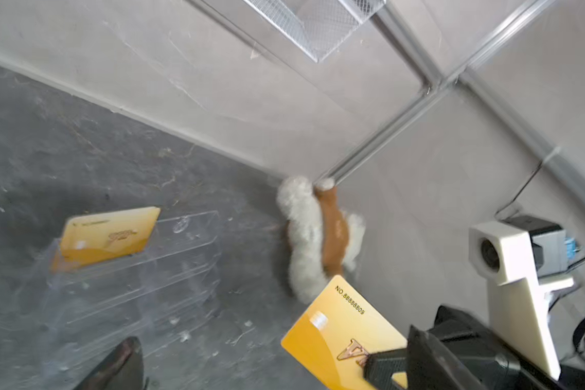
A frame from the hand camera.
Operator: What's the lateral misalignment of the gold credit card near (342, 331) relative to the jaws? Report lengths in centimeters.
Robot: Probably 4.1 cm right.
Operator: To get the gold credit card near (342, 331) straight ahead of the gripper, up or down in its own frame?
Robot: You'd move down.
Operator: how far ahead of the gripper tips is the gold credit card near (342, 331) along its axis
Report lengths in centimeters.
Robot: Around 8.8 cm forward.
